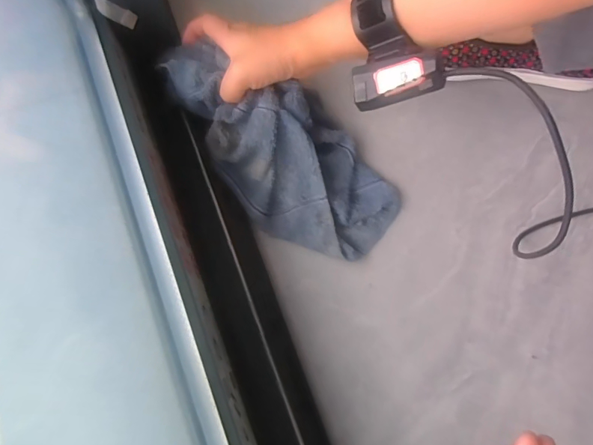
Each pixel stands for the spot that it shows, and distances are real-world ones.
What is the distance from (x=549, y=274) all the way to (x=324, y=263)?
0.765 feet

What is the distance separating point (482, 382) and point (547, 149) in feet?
0.843

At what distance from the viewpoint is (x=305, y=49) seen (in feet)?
1.175

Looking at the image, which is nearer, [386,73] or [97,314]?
[386,73]

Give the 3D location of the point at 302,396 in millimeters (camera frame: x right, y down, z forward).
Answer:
(5, 164, 392)

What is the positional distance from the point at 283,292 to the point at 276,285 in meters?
0.010

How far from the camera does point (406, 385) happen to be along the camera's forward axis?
1.315 feet

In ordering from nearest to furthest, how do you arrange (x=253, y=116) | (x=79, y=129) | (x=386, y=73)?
(x=386, y=73)
(x=253, y=116)
(x=79, y=129)

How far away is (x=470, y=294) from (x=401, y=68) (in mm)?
237

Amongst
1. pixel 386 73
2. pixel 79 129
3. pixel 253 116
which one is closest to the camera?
pixel 386 73

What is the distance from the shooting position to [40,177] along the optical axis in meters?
0.430

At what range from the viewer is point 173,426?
14.91 inches

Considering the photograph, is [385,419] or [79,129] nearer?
[385,419]

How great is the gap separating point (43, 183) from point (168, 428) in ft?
0.903

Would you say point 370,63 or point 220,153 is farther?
point 220,153

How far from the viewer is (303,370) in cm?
39.9

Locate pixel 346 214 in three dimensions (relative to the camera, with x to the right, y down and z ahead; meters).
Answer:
(0.050, -0.008, 0.417)

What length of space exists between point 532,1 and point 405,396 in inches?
13.36

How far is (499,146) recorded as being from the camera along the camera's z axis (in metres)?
0.457

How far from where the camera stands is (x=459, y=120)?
1.514ft

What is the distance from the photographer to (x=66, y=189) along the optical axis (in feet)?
1.423

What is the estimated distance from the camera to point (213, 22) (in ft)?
1.311

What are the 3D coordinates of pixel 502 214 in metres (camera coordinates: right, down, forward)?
(0.218, -0.008, 0.441)
